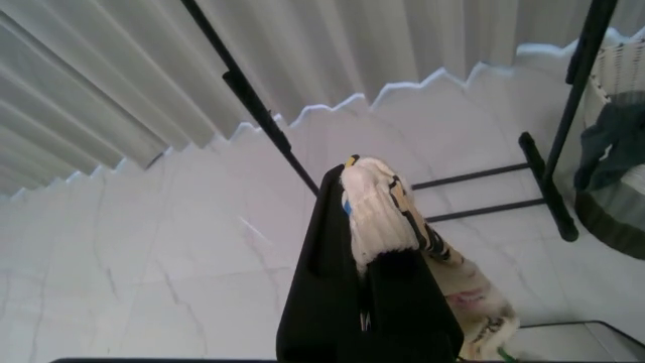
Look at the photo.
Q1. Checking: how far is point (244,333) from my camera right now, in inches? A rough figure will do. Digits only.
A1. 45

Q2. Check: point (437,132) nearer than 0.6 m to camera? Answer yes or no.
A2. No

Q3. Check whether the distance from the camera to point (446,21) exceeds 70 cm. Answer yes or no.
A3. Yes

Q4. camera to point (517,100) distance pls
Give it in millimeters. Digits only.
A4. 1255

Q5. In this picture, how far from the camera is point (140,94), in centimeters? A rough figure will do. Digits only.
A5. 150

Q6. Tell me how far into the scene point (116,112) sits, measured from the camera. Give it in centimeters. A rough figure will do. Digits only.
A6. 160

